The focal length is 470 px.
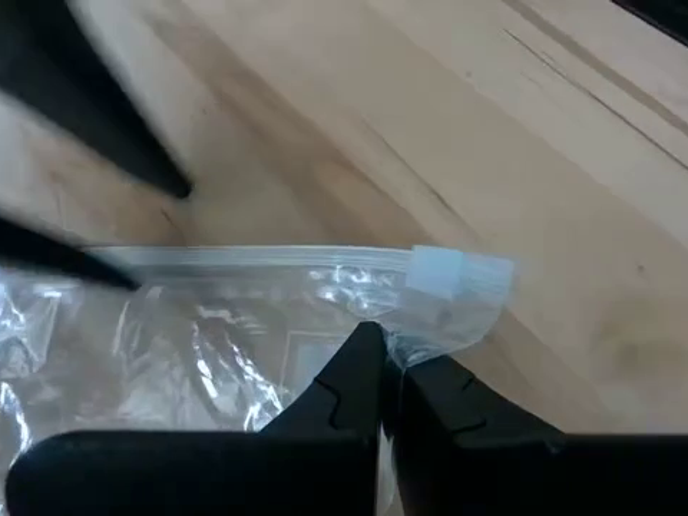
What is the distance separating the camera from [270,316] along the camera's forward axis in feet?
0.408

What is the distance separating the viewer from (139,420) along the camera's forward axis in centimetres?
11.8

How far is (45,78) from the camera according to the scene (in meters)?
0.106

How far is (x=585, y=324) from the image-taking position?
0.382ft

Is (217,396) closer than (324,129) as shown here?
Yes

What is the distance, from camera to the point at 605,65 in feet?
0.467

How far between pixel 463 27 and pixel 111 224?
12.9cm

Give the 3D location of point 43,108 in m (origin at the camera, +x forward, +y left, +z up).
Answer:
(0.111, 0.073, 0.036)

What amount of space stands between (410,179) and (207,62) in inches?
3.27

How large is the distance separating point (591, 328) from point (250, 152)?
108 millimetres

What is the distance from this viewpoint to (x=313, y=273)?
12.7cm

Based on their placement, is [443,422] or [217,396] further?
[217,396]

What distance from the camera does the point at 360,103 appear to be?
14.6 cm

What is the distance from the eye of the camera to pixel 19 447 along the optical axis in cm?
11.8

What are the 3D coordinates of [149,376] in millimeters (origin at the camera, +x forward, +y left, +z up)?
(121, 51, -31)

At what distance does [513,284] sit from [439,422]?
68 mm

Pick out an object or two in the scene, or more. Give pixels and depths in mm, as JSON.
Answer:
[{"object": "bag", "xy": [165, 337], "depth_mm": 124}]

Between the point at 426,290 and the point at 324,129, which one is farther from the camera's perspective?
the point at 324,129
